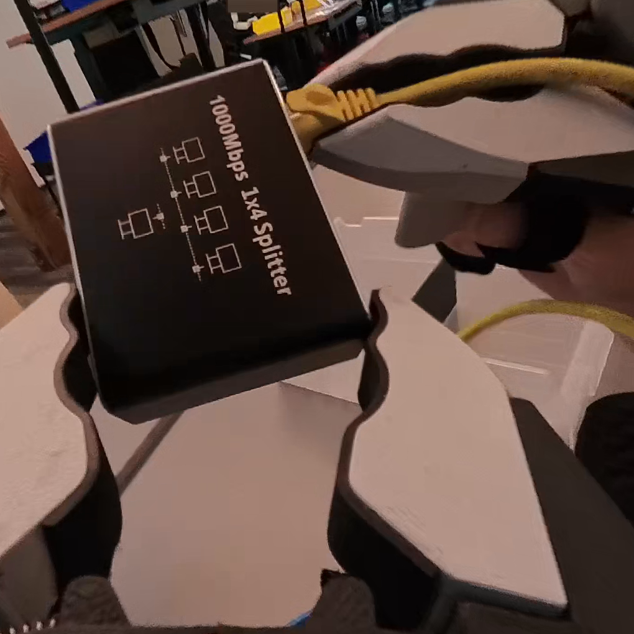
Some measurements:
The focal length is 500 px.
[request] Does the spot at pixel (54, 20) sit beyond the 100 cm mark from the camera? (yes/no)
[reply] yes
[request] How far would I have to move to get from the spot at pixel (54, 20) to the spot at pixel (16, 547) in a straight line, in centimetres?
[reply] Just about 274.4 cm.
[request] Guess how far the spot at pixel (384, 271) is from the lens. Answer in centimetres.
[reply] Around 63.4 cm.
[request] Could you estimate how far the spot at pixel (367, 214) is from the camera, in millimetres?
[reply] Somewhere near 933 mm.
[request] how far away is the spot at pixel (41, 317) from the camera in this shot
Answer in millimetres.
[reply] Roughly 100 mm.
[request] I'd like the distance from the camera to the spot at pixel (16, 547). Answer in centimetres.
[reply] It's 5.8 cm away.
